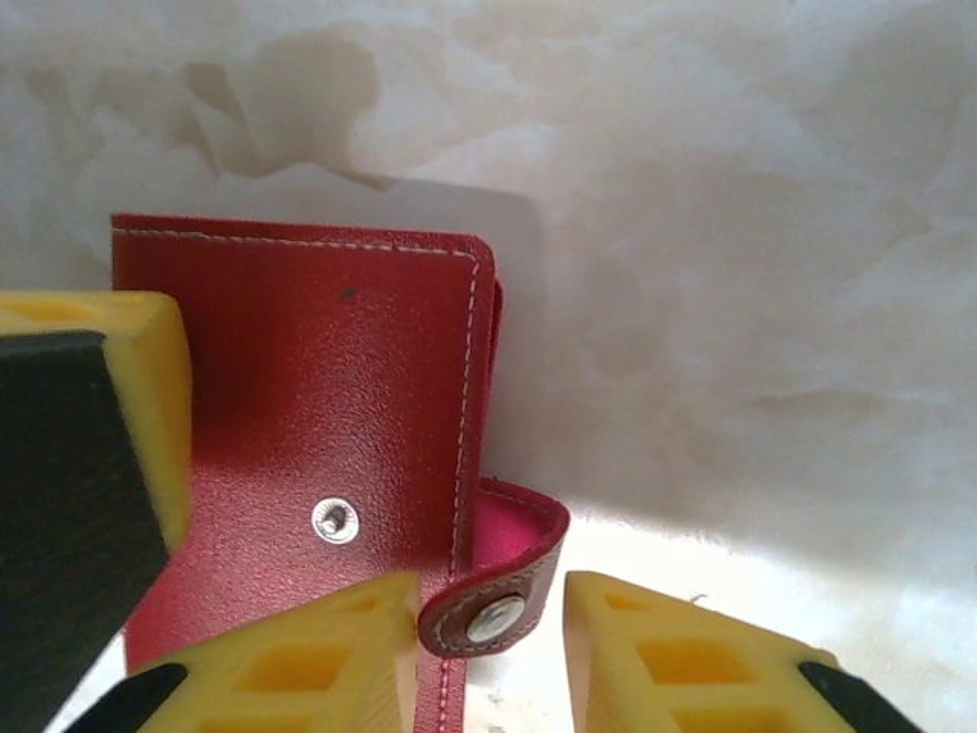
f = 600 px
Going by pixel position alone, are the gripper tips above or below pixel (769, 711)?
In the picture, the gripper tips are above pixel (769, 711).

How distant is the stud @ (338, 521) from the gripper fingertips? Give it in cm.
Around 3.3 cm to the stud @ (338, 521).

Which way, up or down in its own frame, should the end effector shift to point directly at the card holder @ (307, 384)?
Shift up.

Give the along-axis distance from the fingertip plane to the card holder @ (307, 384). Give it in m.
That'd be 0.025 m.

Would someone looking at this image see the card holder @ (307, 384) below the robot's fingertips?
No.

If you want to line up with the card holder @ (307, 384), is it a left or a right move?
Left!

